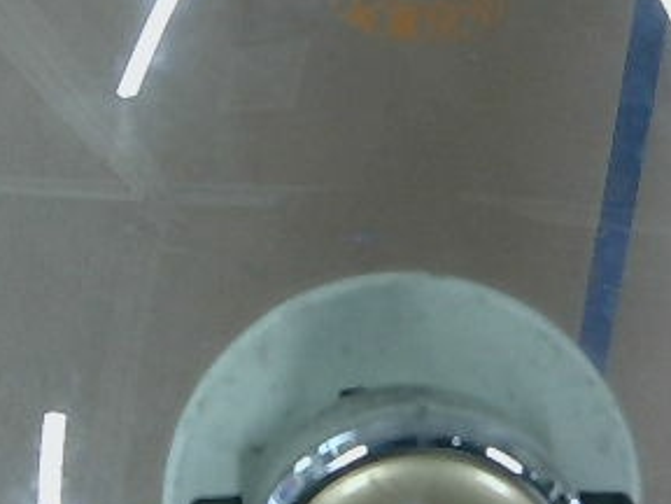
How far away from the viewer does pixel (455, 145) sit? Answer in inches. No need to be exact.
Estimated at 12 in.
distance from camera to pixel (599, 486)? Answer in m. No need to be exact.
That's 0.16 m.
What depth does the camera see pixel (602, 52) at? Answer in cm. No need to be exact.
Roughly 29 cm from the viewpoint.
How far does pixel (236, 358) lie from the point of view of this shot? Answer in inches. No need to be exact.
Maybe 6 in.
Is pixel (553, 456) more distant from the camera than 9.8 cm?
yes
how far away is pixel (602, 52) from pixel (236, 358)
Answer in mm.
~179 mm
